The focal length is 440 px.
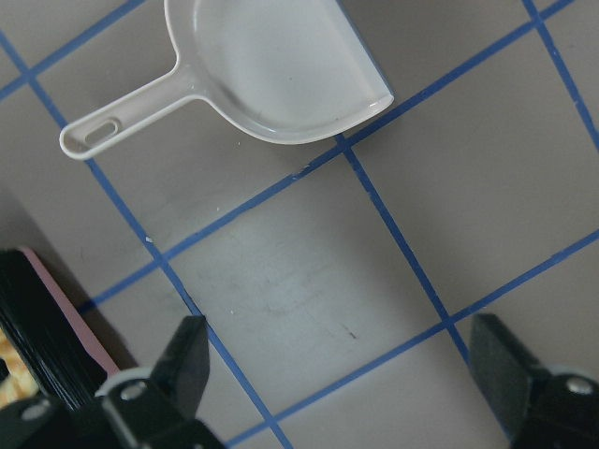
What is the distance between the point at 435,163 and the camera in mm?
477

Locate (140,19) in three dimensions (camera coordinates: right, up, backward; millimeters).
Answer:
(-170, 208, -446)

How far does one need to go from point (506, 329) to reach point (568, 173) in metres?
0.434

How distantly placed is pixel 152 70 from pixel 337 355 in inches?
14.68

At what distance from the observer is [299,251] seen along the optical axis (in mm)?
488

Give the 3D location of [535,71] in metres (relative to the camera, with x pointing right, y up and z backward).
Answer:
(0.243, 0.161, -0.465)

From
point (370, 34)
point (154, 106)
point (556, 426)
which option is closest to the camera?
point (556, 426)

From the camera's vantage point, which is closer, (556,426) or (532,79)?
(556,426)

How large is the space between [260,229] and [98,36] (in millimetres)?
259

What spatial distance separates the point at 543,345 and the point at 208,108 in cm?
46.9

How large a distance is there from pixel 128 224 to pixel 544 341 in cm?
49.5

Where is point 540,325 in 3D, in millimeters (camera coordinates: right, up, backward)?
(272, -120, -510)

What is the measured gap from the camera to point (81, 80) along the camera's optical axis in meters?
0.453

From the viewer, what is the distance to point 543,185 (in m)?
0.484

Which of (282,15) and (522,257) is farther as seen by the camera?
(522,257)

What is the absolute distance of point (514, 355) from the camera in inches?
4.37

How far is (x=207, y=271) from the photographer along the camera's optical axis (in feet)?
1.602

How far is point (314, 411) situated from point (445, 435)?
163 millimetres

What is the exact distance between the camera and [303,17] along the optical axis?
0.447 metres

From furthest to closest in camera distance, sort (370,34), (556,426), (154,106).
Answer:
(370,34) → (154,106) → (556,426)

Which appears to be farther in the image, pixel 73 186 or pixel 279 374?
pixel 279 374

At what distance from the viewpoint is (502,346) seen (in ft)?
0.386

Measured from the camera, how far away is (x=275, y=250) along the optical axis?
19.16 inches
